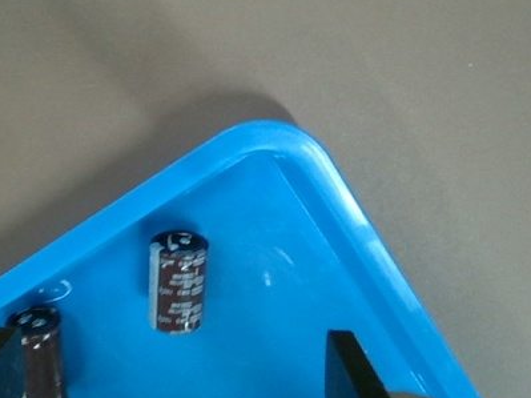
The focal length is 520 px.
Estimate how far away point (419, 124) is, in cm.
26.5
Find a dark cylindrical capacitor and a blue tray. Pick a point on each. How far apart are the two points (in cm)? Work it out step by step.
Dark cylindrical capacitor: pixel (177, 250), depth ≈ 25.3 cm
Blue tray: pixel (224, 397), depth ≈ 30.9 cm
Difference in the image plane ≈ 10.1 cm
Depth difference = 30.9 - 25.3 = 5.6 cm
Distance = √(difference in the image plane² + depth difference²) = √(10.1² + 5.6²) = 11.5 cm
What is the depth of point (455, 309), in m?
0.296
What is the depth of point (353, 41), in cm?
25.2
